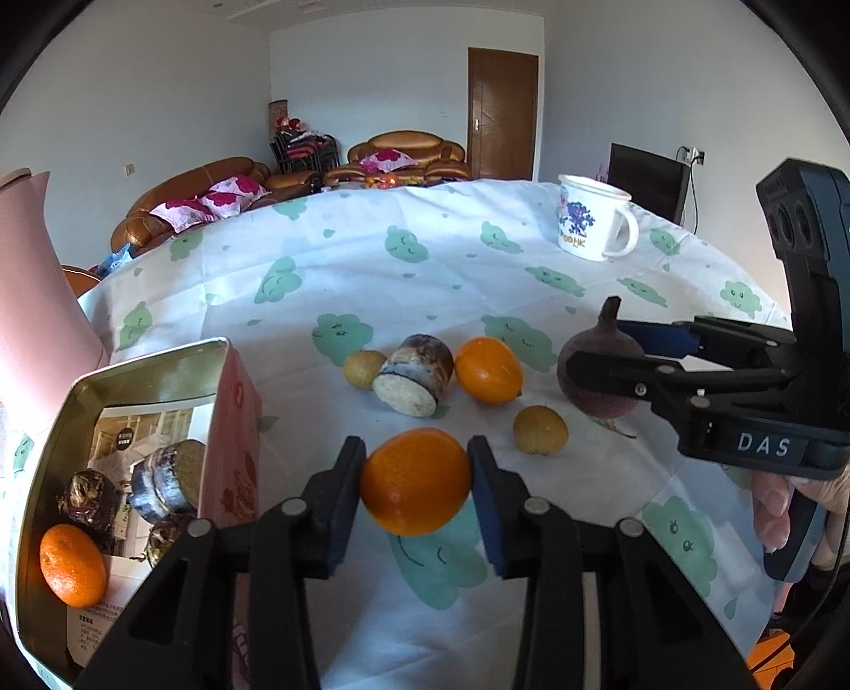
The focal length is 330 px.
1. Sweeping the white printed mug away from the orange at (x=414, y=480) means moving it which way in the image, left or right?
right
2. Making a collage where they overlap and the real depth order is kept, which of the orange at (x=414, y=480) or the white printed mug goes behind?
the white printed mug
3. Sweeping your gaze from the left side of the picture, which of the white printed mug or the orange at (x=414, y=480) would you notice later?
the white printed mug
